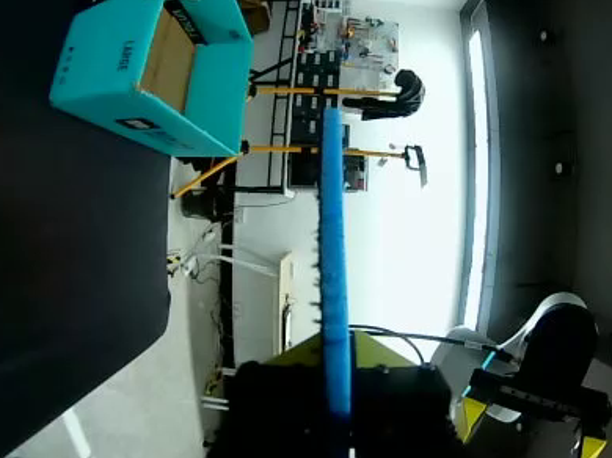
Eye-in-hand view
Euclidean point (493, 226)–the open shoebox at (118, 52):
2.97 metres
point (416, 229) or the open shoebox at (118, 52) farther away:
Point (416, 229)
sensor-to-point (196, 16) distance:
0.55 metres
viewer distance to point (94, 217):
0.44 metres
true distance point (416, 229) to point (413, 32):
2.16 metres
